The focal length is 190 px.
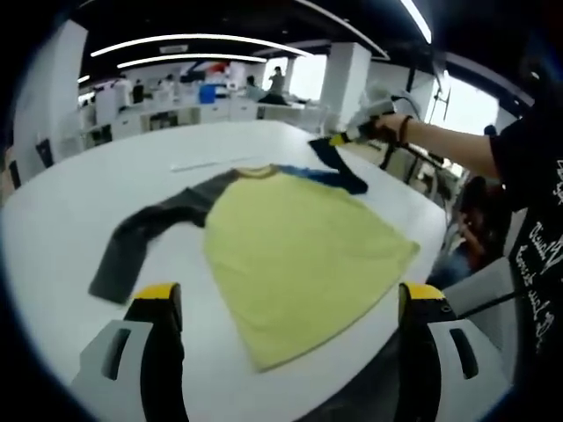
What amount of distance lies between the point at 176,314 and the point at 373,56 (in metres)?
6.00

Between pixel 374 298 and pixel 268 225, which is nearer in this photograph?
pixel 374 298

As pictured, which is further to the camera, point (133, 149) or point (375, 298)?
point (133, 149)

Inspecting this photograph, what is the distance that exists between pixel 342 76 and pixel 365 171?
415.7 cm

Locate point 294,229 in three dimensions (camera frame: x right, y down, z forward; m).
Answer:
(0.009, 0.040, 0.335)

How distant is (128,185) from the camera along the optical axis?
1.171ft

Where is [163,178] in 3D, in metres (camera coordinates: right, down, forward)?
(-0.331, -0.076, 0.409)

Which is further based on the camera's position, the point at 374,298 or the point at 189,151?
the point at 189,151

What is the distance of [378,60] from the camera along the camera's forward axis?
3.53 metres

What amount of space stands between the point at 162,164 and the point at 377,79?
5.47 metres

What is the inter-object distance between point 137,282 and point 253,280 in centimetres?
17.5

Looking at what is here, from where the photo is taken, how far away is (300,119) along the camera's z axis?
2.49 m

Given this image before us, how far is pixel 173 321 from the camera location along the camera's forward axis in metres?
0.07

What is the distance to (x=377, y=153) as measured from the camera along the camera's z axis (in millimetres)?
4219

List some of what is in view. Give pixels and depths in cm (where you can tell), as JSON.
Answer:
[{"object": "white table", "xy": [70, 220]}, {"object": "yellow shirt", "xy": [295, 242], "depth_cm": 30.8}]

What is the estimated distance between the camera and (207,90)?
190.3cm

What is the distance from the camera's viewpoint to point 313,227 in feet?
1.14

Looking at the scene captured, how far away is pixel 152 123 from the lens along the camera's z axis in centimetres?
326.8
